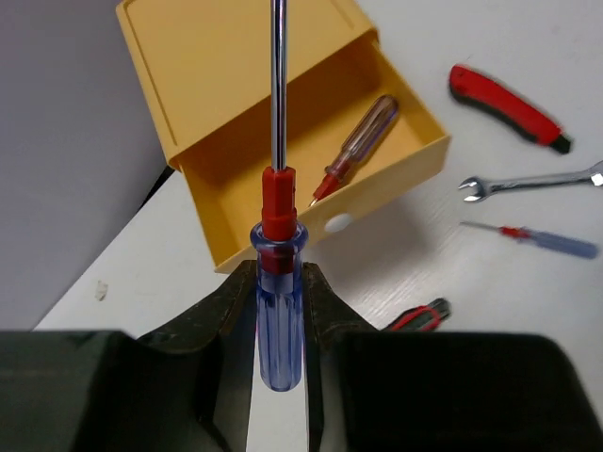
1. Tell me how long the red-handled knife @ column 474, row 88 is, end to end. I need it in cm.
Around 15.2 cm long.
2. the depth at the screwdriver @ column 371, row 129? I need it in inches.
The depth is 11.8 in.
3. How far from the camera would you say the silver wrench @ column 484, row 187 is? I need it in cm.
The depth is 41.5 cm.
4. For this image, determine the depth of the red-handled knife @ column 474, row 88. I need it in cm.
The camera is 42.8 cm from the red-handled knife @ column 474, row 88.
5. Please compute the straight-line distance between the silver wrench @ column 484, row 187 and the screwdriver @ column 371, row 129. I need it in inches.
Straight line: 7.7 in.
